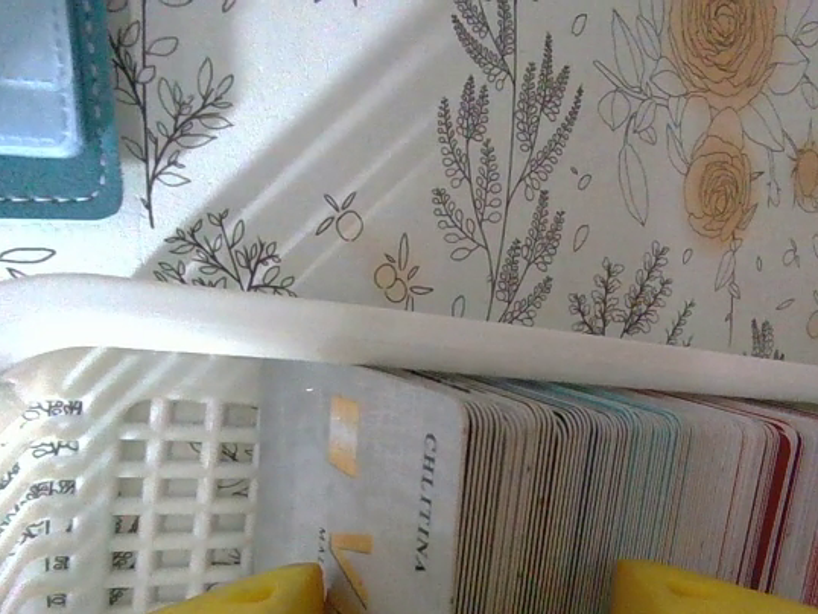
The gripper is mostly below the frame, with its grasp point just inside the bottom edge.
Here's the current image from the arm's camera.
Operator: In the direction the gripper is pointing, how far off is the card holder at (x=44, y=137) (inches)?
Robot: 1.0 inches
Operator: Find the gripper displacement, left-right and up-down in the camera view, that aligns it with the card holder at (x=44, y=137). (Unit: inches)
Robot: left by 2.5 inches, up by 2.6 inches
